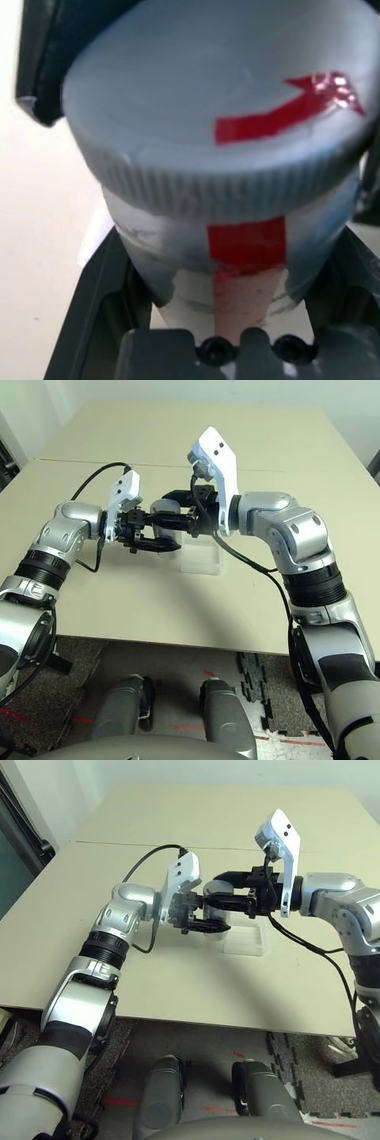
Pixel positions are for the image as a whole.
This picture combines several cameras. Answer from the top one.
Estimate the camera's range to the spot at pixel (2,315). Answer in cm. 23.4 centimetres
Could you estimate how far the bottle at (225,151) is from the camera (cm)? 5.0 centimetres
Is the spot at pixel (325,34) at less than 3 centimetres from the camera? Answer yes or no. no
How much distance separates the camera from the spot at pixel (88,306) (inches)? 3.0 inches
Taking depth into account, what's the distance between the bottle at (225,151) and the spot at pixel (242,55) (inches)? 0.9 inches
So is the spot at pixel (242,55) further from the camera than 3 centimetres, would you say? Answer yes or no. yes
